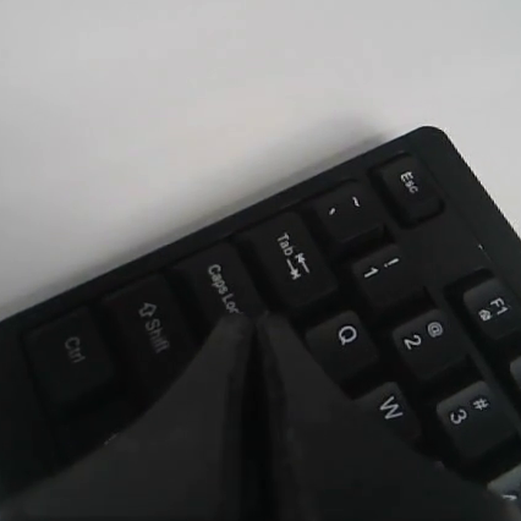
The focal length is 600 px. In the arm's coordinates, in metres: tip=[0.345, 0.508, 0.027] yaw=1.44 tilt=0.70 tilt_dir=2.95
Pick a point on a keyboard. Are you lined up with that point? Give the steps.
Keyboard: pixel (399, 272)
Where the gripper would land if lowered vertically: (239, 401)
Offset right in the picture ≈ 0.038 m
Offset up in the picture ≈ 0.031 m
Picture right, in the arm's axes = (cos(yaw), sin(yaw)) = (cos(1.44), sin(1.44)) = (0.130, 0.991)
Picture up, in the arm's axes = (-sin(yaw), cos(yaw)) = (-0.991, 0.130)
Move = offset right × picture right + offset up × picture up = 0.038 × (0.130, 0.991) + 0.031 × (-0.991, 0.130) = (-0.026, 0.042) m
Goal = tip + move = (0.345, 0.508) + (-0.026, 0.042) = (0.319, 0.550) m
Distance to move = √((-0.026)² + 0.042²) = 0.049 m
Lined up (within 0.02 m)? 0.049 ≥ 0.02, so no
